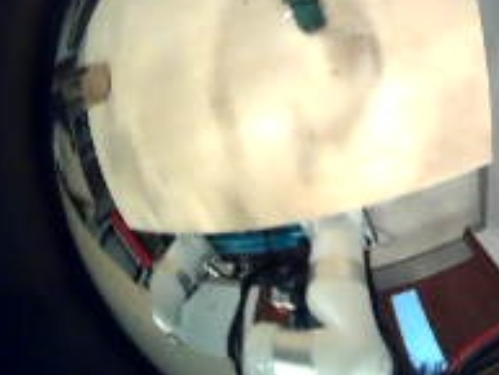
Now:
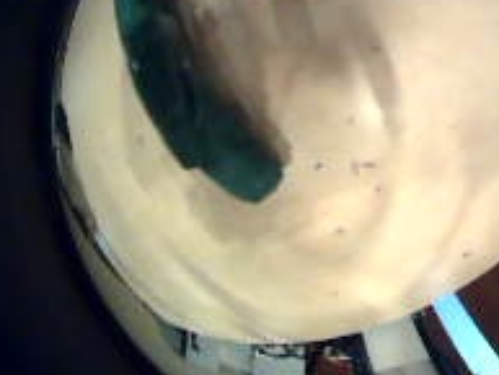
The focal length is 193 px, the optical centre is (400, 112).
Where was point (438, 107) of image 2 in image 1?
[399, 22]
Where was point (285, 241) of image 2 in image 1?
[308, 70]
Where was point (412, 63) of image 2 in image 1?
[391, 1]
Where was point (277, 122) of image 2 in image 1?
[333, 8]
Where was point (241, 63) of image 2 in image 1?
out of view
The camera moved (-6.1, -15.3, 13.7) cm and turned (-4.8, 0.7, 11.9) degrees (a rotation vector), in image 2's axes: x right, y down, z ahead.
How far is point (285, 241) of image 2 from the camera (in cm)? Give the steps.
Match in image 1: (308, 70)
Lens distortion: too large to triangulate
Estimated depth ≈ 11.8 cm
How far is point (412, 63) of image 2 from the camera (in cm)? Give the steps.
Match in image 1: (391, 1)
Lens distortion: too large to triangulate
Estimated depth ≈ 11.7 cm
